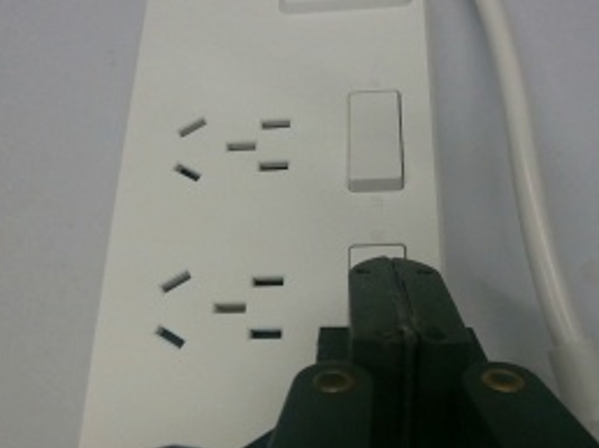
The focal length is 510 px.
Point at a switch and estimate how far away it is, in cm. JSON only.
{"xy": [374, 168], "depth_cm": 12.6}
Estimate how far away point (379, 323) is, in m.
0.080
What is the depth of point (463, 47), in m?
0.164
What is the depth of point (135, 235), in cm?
12.9
